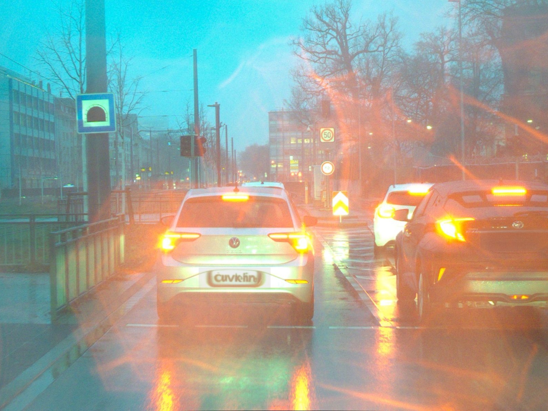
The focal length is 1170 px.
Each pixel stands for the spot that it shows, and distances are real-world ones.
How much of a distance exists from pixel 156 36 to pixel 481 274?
824 cm

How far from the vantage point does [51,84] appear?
17.7m

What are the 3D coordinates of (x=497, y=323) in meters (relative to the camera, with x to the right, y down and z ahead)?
(2.15, 1.13, 11.27)

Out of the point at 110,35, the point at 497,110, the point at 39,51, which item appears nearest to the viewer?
the point at 497,110

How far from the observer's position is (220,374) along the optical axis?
39.2 feet

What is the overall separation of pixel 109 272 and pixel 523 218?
22.5ft

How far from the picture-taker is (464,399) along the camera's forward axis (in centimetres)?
1128

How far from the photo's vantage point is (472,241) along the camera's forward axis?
1132 cm

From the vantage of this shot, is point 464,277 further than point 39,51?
No

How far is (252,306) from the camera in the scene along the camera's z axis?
12.0 meters

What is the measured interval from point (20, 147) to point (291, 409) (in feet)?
24.9

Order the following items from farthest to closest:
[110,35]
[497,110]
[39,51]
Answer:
[110,35] → [39,51] → [497,110]

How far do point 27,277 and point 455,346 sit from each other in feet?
27.9

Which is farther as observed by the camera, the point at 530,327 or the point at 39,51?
the point at 39,51

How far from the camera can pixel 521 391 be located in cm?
1121

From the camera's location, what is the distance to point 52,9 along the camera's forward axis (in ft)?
57.7

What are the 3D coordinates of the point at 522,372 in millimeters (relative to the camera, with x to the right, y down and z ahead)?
(2373, 1591, 11231)

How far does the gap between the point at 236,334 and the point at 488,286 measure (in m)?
2.58

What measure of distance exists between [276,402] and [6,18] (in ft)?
27.3

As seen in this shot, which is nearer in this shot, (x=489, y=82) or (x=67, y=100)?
(x=489, y=82)

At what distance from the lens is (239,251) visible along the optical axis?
1202cm

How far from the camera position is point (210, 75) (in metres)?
17.9

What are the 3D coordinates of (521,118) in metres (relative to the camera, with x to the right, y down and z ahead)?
(2.37, -0.83, 11.24)
